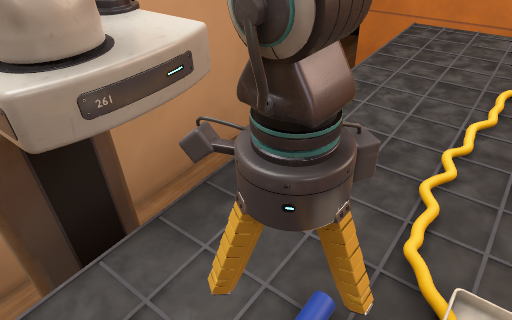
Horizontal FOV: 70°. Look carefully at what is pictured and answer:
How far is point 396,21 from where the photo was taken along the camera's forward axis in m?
1.869

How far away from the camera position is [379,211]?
52.9 cm

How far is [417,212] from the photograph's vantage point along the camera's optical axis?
0.528 metres

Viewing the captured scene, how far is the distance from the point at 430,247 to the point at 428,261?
2.5cm

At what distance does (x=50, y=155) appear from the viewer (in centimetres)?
69.9

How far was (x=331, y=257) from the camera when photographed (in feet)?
0.940

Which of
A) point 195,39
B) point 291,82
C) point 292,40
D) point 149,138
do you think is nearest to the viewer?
point 292,40

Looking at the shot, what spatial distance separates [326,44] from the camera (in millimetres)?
198

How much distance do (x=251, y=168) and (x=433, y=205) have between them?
379mm

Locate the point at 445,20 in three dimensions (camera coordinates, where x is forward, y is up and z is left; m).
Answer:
(1.731, 0.665, -0.903)

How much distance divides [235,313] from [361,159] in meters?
0.244

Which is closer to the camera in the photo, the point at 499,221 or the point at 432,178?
the point at 499,221

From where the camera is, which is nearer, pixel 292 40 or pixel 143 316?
pixel 292 40

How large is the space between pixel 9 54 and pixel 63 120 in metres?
0.097

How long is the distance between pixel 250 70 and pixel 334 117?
6.2 centimetres

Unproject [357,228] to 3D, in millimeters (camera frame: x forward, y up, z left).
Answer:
(507, -96, -142)

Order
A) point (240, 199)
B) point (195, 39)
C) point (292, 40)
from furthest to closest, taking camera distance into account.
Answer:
point (195, 39)
point (240, 199)
point (292, 40)

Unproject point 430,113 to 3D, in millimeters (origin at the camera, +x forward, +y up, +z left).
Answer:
(756, 97, -363)

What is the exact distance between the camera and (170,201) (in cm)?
166.2

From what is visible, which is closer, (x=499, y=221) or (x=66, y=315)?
(x=66, y=315)

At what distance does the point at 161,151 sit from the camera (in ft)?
5.461

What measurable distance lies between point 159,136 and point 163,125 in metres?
0.052

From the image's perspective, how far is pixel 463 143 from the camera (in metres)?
0.650
